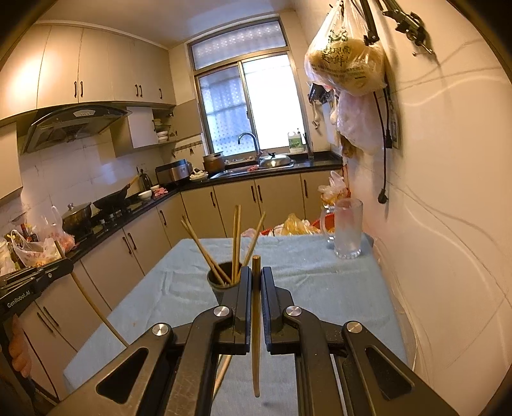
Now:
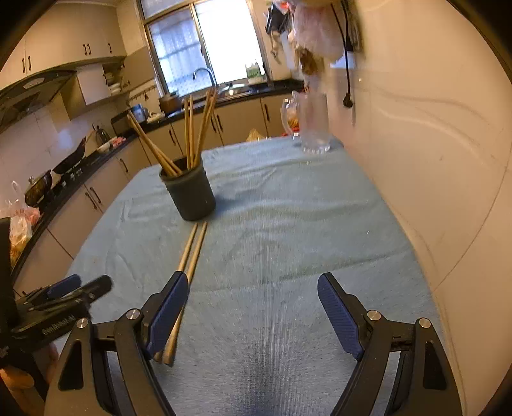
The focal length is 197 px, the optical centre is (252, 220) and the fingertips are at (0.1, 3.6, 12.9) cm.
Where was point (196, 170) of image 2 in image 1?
[238, 285]
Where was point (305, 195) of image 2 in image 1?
[330, 308]
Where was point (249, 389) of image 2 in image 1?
out of view
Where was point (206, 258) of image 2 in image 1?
[240, 356]
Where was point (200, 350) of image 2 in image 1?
out of view
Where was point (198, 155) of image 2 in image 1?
[241, 269]
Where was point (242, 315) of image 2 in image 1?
[262, 402]
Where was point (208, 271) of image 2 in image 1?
[240, 366]
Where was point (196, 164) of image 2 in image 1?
[239, 280]
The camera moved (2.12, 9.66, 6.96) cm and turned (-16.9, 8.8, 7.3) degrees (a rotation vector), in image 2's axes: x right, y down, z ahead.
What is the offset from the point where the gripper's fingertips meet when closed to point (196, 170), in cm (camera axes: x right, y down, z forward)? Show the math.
Same point in image 1: (238, 285)
Lens distortion: too large to triangulate
Depth by eye ≈ 30.6 cm
Right of the camera ≈ -9.2 cm
Down from the camera ≈ -8.2 cm
From the fingertips = (right, down, depth) − fingertips = (-9.2, -8.2, 30.6) − (0.1, 3.6, 12.9) = (-9.3, -11.8, 17.7) cm
Between the fingers? no
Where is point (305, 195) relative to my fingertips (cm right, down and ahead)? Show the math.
Same point in image 1: (330, 308)
Lens distortion: too large to triangulate
Depth by eye ≈ 34.4 cm
Right of the camera ≈ 9.7 cm
Down from the camera ≈ -4.5 cm
From the fingertips = (right, down, depth) − fingertips = (9.7, -4.5, 34.4) − (0.1, 3.6, 12.9) = (9.6, -8.1, 21.5) cm
Between the fingers? no
